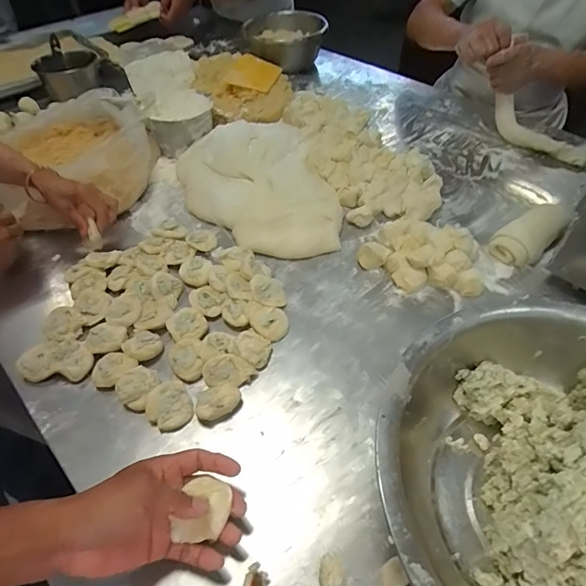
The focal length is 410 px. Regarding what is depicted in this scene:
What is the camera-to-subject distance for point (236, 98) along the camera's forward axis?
1069mm

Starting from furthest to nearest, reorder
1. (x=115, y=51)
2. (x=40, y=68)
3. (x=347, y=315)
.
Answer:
(x=115, y=51) > (x=40, y=68) > (x=347, y=315)

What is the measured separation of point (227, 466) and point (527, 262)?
570 mm

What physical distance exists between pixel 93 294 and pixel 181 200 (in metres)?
0.266

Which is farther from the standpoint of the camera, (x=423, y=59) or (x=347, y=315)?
(x=423, y=59)

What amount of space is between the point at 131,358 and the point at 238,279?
0.191 metres

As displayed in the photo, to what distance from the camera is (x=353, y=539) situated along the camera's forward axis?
1.389ft

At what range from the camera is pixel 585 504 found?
0.346m

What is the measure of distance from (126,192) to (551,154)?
0.903m

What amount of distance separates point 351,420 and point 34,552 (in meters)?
0.337

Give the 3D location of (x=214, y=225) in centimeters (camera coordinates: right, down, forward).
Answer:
(-14.8, -12.6, 75.9)

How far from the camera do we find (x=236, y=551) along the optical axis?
429 millimetres

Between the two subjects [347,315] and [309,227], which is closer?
[347,315]

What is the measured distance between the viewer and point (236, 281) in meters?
0.632

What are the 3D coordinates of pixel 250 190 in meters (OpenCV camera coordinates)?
(-0.077, -0.187, 0.740)

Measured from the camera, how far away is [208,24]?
160.5cm

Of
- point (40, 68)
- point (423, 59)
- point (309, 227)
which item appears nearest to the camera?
point (309, 227)

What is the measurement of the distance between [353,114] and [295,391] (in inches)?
30.87

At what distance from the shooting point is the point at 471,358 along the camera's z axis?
510mm

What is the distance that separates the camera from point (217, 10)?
5.222 feet

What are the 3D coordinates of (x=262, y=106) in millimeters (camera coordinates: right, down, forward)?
(-75, -461, 1004)

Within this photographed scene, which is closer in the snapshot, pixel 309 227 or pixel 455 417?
pixel 455 417

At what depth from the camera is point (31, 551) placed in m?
0.327
